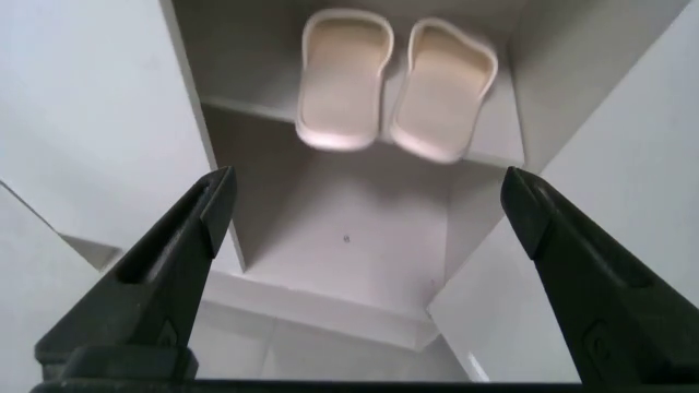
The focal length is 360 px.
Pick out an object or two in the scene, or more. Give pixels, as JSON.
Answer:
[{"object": "white slippers", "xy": [435, 100]}]

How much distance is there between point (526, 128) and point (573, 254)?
0.599ft

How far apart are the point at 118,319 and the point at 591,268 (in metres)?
0.10

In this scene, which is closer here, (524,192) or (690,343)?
(690,343)

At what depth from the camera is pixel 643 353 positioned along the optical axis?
0.07 metres

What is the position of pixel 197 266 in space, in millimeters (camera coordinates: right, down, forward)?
(-38, 18, 90)

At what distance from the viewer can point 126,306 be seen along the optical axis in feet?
0.22

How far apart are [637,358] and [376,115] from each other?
0.18m

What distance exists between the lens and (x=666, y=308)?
6.9 centimetres

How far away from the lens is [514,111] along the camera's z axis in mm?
257

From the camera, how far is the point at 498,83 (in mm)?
273

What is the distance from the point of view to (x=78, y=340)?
6.0cm

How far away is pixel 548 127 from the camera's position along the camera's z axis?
0.23 m

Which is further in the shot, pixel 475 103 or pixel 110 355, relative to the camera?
pixel 475 103

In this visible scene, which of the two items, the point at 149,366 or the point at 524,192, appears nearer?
the point at 149,366

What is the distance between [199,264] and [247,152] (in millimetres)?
348

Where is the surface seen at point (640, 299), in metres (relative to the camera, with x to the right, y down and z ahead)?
(0.059, 0.021, 0.070)

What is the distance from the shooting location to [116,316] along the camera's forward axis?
6.4 cm
